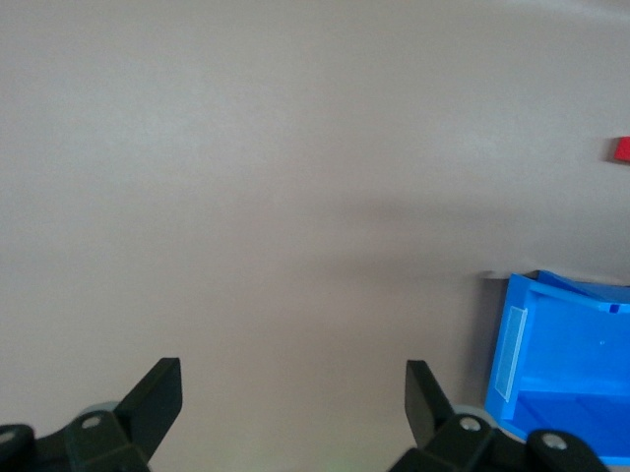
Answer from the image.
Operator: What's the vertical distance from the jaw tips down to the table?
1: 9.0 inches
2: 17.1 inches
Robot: 2
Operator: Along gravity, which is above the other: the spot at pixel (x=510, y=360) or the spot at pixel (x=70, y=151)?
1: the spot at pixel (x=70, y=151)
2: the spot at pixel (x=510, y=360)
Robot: 2
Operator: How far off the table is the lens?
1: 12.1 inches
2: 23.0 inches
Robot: 2
